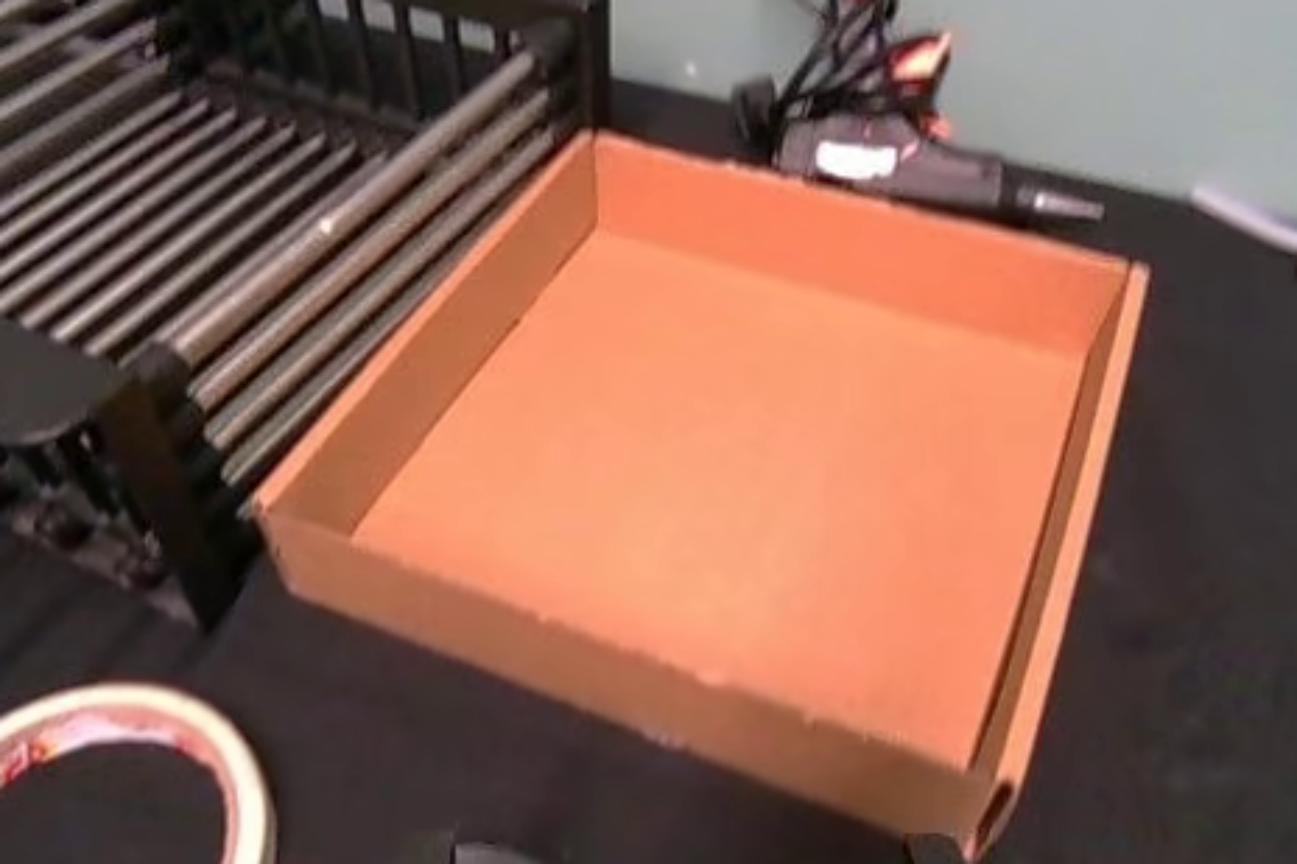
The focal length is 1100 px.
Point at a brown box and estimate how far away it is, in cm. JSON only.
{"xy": [730, 457], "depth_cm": 35.0}
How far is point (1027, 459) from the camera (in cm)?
34.9
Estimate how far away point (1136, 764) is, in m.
0.278
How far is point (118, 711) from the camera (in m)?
0.282
